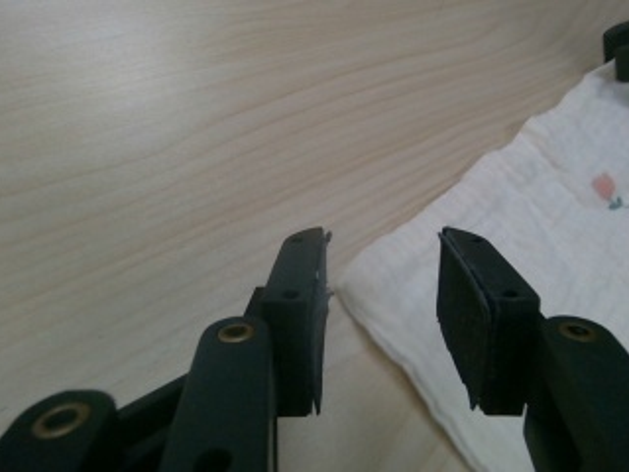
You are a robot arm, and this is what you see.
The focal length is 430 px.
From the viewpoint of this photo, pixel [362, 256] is 0.16 m away.
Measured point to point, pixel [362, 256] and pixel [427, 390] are 0.05 m apart.
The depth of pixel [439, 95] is 0.23 m.
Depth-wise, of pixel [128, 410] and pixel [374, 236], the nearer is pixel [128, 410].
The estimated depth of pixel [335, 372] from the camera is 0.13 m.
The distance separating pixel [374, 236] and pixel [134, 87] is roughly 0.12 m.
